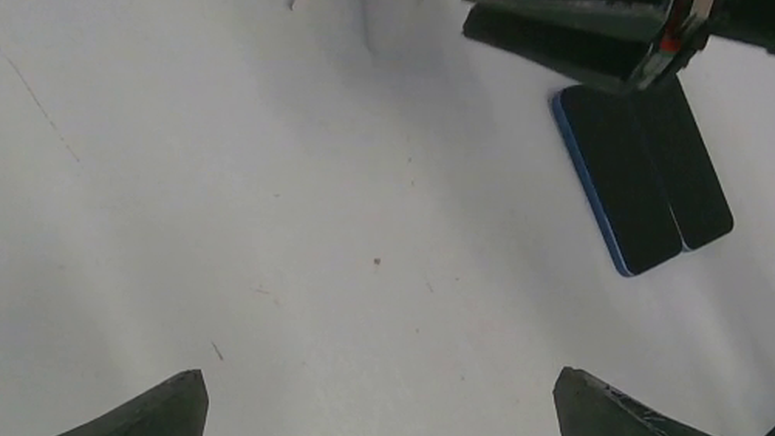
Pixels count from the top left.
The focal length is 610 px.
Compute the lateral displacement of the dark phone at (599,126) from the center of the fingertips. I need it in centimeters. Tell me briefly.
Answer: From here, 16.6 cm right.
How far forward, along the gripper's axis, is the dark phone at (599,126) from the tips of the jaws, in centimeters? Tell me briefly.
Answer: Approx. 31.3 cm.
